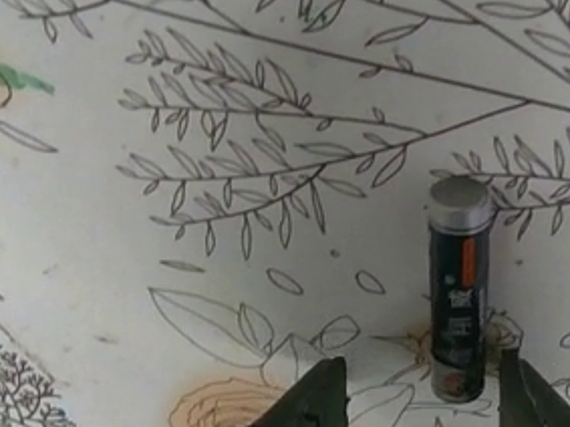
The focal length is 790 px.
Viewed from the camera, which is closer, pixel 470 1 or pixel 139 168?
pixel 470 1

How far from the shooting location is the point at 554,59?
0.355 feet

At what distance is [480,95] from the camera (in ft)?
0.376

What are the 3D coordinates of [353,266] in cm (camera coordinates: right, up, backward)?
(1.2, -0.9, -13.8)

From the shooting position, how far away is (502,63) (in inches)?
4.36

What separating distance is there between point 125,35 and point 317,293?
0.053 metres

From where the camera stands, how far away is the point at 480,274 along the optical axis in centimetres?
12.7

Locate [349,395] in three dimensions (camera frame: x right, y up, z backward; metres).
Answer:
(0.013, -0.037, -0.157)

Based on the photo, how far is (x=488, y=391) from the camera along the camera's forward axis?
0.485 feet

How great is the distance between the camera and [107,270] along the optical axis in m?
0.154

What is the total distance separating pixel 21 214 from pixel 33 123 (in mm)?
20

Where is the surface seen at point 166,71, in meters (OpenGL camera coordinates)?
(-0.017, 0.021, -0.126)

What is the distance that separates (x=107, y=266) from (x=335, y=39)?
6.4cm

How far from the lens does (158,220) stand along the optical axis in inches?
5.65

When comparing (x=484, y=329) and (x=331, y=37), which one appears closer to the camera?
(x=331, y=37)

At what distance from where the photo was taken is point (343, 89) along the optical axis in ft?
0.393

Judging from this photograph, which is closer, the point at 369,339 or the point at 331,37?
the point at 331,37

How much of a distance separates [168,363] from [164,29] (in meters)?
0.071

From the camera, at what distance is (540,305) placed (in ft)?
0.436

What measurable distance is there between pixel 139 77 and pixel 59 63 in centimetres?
1.3
